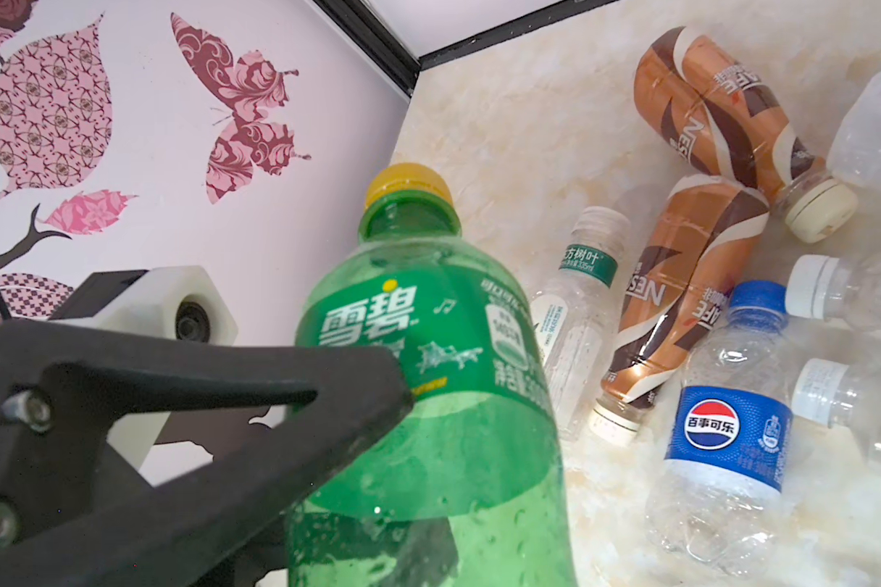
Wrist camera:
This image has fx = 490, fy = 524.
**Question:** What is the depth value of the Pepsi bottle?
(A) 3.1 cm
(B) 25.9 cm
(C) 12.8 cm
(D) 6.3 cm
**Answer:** (B)

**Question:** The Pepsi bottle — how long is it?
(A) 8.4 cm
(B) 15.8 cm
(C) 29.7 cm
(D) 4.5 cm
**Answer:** (B)

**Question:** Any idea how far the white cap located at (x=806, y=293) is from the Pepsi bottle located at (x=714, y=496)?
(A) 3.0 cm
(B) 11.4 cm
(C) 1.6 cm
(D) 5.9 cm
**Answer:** (B)

